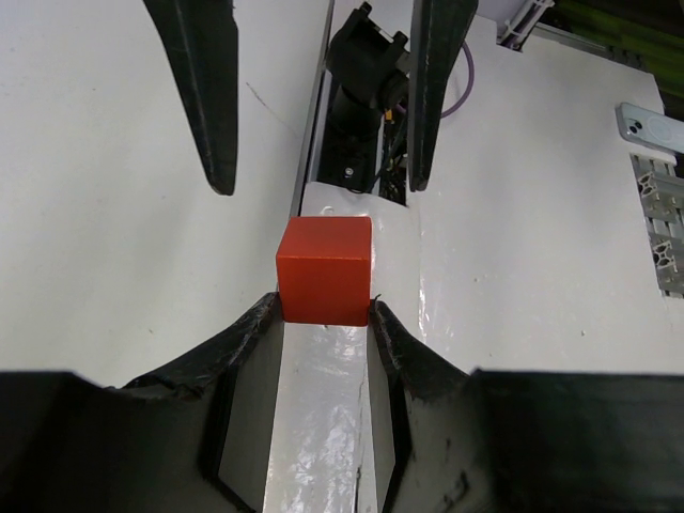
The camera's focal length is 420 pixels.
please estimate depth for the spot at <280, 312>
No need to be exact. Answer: roughly 14 centimetres
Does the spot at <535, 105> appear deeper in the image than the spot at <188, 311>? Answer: yes
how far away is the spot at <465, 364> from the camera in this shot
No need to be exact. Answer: roughly 47 centimetres
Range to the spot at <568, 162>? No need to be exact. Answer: roughly 63 centimetres
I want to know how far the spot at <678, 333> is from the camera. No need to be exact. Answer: roughly 56 centimetres
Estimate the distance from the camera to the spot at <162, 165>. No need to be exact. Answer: roughly 46 centimetres
